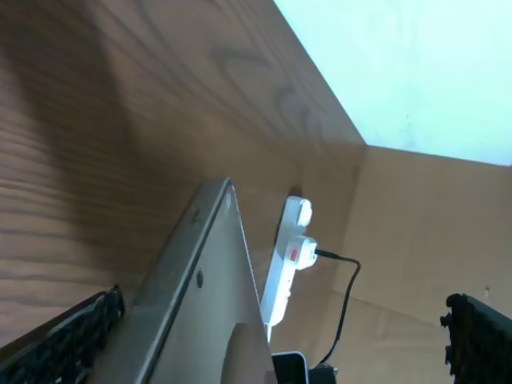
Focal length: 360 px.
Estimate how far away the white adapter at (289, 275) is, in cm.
59.0
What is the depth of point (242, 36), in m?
0.376
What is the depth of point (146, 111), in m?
0.282
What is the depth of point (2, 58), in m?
0.188
